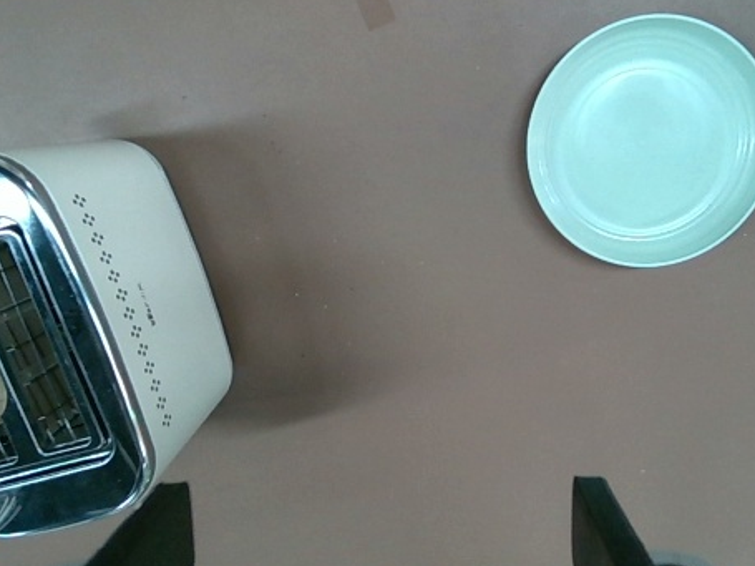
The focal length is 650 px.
**Which vertical line of a 3x3 composition grid lies closer to the toaster: left or right?**
Left

**If this photo were rotated 180 degrees, which side would the toaster be on, right or left?**
Right

**Which half of the photo should I crop off to remove the pale green plate @ [656, 120], left or right?**
Right

**In a selfie-style mirrored version of this photo, is the pale green plate @ [656, 120] on the right side?**
No

